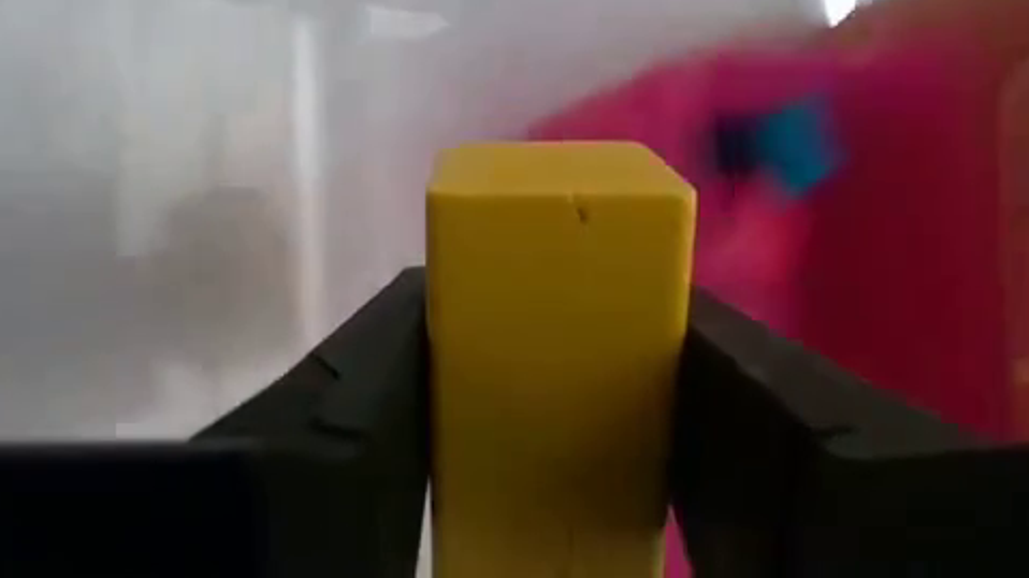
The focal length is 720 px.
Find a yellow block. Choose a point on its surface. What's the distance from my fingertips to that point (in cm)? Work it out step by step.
Where the fingertips would meet: pixel (530, 318), depth ≈ 10.9 cm
Yellow block: pixel (561, 321), depth ≈ 8.2 cm
Ahead = object depth - fingertip depth = 8.2 - 10.9 = -2.7 cm
Right of the fingertips ≈ 0.1 cm
Down from the fingertips ≈ -0.4 cm
Distance = √(ahead² + right² + down²) = √((-2.7)² + 0.1² + (-0.4)²) = 2.7 cm
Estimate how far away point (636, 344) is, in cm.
8.3
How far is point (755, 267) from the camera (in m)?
0.259
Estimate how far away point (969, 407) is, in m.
0.220
